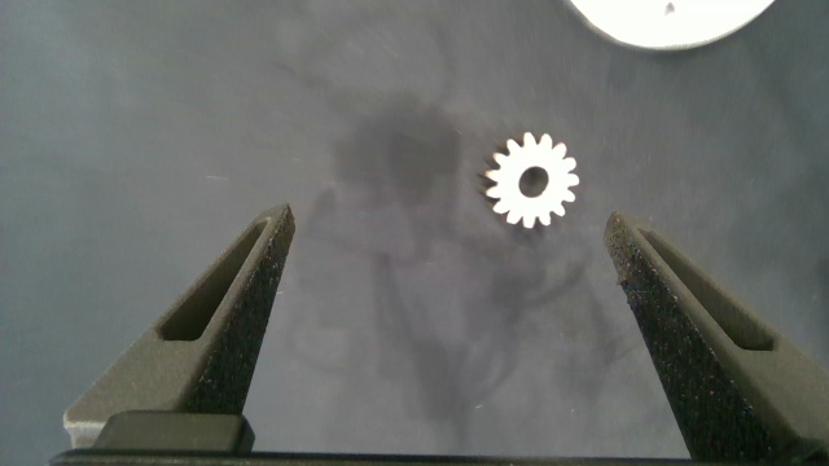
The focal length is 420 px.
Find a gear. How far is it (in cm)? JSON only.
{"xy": [531, 155], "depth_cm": 19.3}
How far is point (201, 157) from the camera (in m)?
0.203
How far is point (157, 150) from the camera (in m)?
0.200
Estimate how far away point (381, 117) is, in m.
0.205
